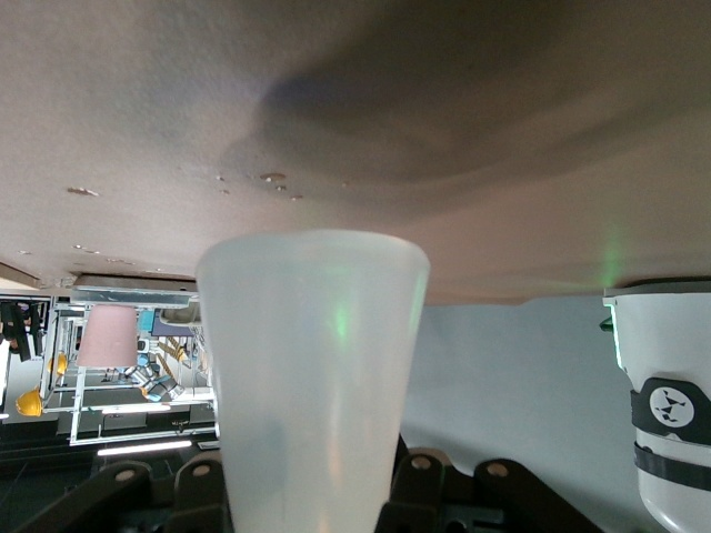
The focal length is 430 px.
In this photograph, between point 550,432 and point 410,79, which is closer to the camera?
point 410,79

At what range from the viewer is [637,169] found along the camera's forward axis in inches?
5.22

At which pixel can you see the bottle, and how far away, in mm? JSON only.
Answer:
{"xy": [312, 378], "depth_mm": 103}

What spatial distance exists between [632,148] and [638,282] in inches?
16.75

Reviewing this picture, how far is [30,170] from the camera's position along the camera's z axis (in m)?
0.153

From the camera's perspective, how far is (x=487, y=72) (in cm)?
8.4

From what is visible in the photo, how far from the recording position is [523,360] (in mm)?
1532

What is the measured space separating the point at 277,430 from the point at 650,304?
44.3 centimetres

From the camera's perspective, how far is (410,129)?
4.36 inches

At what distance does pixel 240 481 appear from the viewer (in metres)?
0.108

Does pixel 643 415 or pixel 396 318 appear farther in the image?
pixel 643 415

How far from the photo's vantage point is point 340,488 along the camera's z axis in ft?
0.350

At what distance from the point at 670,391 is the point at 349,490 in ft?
1.409

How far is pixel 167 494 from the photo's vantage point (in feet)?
0.363

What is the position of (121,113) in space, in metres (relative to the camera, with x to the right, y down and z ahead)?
(-0.059, -0.039, 0.107)

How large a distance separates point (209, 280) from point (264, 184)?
57 millimetres

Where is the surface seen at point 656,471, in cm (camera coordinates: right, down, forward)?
(29.1, 19.9, 41.6)

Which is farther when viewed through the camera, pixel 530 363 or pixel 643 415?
pixel 530 363
